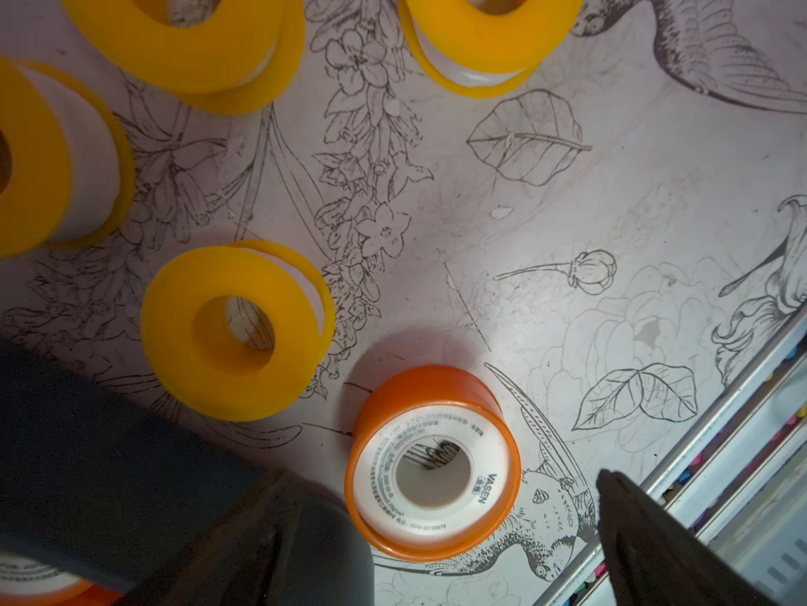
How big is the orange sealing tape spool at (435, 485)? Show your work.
Real size: about 7.6 cm
Opposite edges: (388, 379), (465, 551)
Apparent size = sqrt((465 - 388)^2 + (551 - 379)^2) = 188 px
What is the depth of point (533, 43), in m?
0.104
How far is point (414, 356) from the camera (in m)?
0.149
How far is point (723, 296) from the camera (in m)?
0.160
